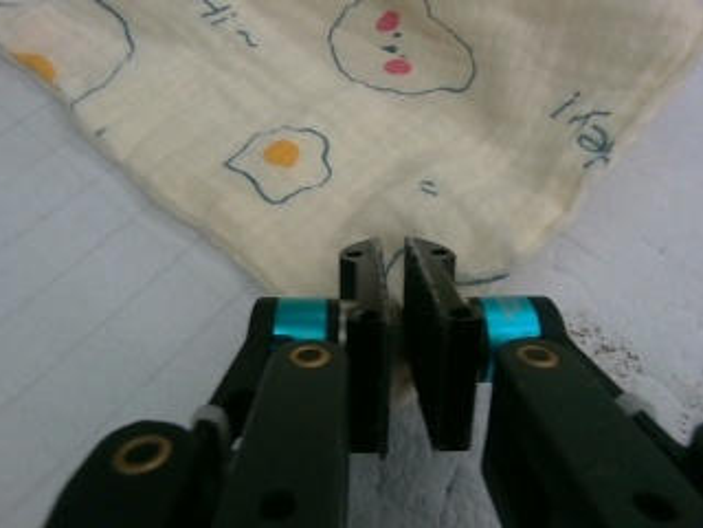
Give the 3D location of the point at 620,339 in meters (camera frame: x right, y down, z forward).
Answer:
(0.061, 0.017, 0.110)

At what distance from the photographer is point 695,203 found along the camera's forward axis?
12.8 cm

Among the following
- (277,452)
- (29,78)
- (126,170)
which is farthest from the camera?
(29,78)

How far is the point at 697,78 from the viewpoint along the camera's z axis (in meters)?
0.153

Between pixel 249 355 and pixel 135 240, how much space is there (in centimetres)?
6.7

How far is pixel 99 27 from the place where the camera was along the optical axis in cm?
17.1

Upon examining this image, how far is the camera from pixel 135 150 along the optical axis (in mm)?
141

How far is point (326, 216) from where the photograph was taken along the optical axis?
128 mm

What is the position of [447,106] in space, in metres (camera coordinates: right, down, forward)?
(0.029, -0.048, 0.147)

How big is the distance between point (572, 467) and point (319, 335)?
0.139 feet

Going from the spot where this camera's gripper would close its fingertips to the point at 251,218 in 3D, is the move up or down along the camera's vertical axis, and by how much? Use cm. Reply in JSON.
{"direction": "up", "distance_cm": 1.8}

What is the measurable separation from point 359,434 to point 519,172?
8.7 cm

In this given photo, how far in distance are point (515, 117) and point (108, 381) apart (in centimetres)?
12.8

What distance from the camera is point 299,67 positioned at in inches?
6.23

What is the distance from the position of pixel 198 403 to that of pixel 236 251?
0.039 metres

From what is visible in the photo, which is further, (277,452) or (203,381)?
(203,381)

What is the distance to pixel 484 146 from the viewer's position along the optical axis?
0.454 ft

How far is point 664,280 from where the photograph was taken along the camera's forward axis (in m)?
0.117

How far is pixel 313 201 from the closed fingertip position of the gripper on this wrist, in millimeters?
34

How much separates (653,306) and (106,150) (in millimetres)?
154

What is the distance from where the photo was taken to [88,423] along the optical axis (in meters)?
0.101

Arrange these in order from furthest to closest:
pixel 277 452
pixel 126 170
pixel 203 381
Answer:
pixel 126 170
pixel 203 381
pixel 277 452

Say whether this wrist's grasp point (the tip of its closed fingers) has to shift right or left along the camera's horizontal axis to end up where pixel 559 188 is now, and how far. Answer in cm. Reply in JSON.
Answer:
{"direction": "right", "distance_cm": 4.5}

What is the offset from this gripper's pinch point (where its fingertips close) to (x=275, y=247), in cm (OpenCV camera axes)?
(-2.6, -1.1, 1.0)

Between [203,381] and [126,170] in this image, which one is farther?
[126,170]

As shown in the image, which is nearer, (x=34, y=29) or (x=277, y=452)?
(x=277, y=452)

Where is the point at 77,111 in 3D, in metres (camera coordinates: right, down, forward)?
(-0.087, -0.049, 0.150)
